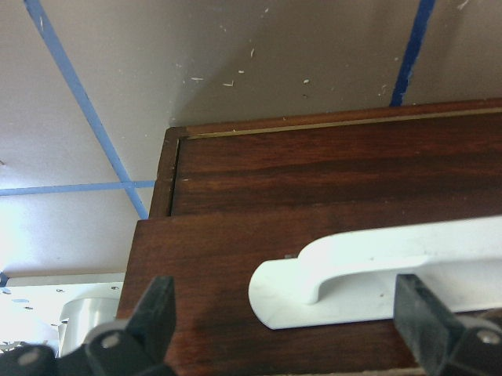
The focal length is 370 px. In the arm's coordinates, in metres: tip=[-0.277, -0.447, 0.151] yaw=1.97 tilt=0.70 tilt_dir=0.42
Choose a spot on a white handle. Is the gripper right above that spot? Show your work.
White handle: pixel (401, 247)
Where the gripper would land: (283, 276)
Offset right in the picture ~ 0.045 m
Offset up in the picture ~ 0.023 m
Picture right, in the arm's axes = (cos(yaw), sin(yaw)) = (cos(1.97), sin(1.97)) = (-0.389, 0.921)
Picture up, in the arm's axes = (-sin(yaw), cos(yaw)) = (-0.921, -0.389)
Move = offset right * picture right + offset up * picture up = 0.045 * (-0.389, 0.921) + 0.023 * (-0.921, -0.389) = (-0.039, 0.032) m
Target = tip + move = (-0.277, -0.447) + (-0.039, 0.032) = (-0.316, -0.415) m
Distance to move = sqrt((-0.039)**2 + 0.032**2) = 0.050 m
Lined up (within 0.02 m)? 0.050 >= 0.02, so no
